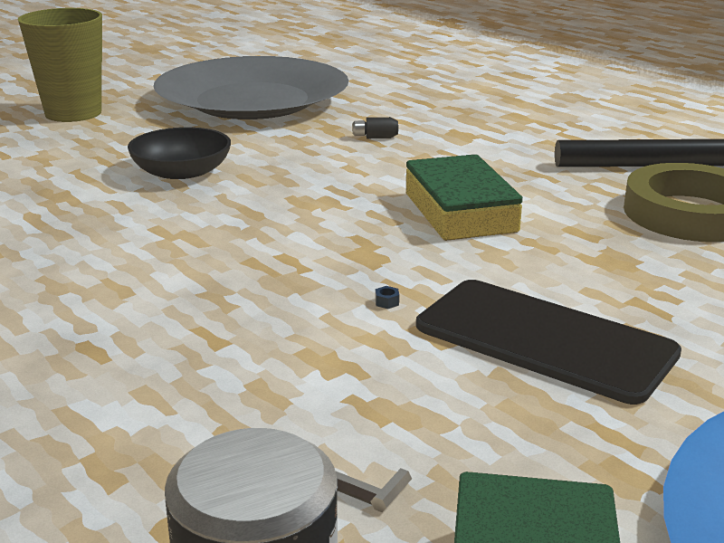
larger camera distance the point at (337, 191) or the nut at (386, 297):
point at (337, 191)
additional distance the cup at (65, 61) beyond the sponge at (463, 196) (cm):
21.9
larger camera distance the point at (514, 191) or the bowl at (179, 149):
bowl at (179, 149)
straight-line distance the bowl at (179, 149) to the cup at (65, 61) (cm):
17.0
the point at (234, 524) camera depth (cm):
28.3
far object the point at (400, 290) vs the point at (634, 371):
point at (400, 290)
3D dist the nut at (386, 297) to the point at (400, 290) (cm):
3.0
